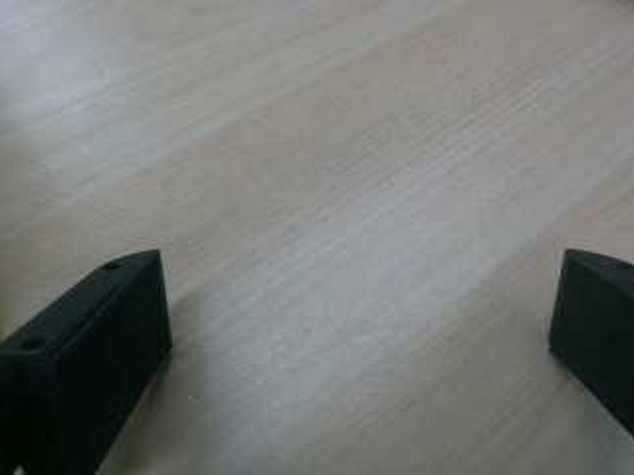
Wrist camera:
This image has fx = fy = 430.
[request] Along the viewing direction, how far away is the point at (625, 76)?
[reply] 138 mm.
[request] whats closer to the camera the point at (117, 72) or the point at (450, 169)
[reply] The point at (450, 169).
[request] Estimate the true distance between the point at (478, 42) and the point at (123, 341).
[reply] 142 mm.
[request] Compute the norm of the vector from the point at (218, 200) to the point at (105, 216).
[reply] 30 mm.
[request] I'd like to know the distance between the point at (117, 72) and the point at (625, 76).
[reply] 165 mm.
